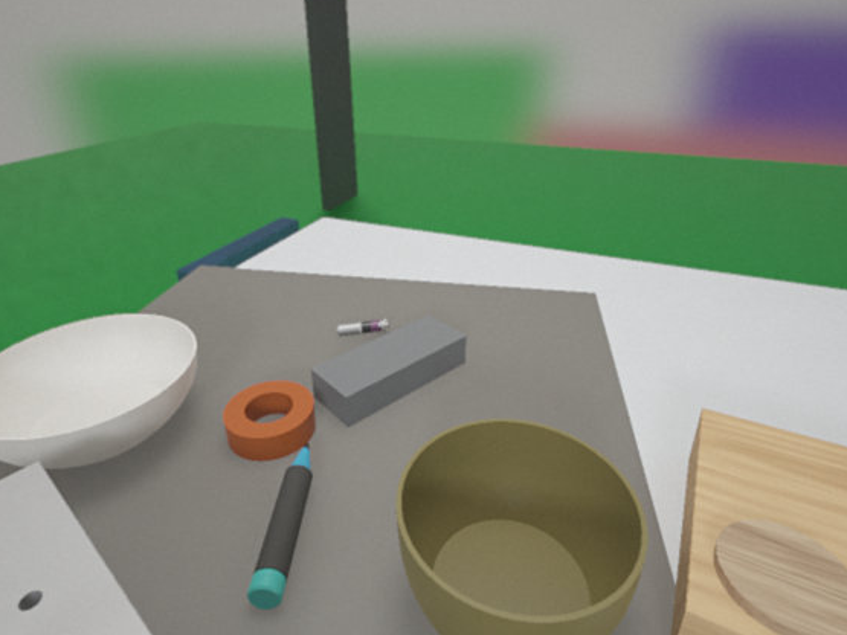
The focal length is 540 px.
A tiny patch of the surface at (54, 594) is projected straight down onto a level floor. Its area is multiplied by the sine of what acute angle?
90°
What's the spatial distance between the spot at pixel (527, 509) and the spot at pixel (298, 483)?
0.128 m
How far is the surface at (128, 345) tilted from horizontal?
60°
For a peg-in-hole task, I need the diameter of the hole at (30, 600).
0.008 m
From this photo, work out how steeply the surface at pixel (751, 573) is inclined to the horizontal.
0°
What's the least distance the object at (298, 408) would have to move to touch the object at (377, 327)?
0.091 m
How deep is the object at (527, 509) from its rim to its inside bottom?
0.056 m
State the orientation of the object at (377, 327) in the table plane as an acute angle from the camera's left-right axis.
13°
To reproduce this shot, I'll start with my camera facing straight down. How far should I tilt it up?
60°
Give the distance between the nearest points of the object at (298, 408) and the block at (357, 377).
0.010 m
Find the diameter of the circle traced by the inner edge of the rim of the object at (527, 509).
0.102 m
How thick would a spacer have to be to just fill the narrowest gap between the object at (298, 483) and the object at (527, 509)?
0.059 m
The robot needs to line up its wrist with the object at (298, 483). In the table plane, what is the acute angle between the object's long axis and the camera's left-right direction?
90°
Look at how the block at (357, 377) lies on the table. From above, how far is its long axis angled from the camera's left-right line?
42°
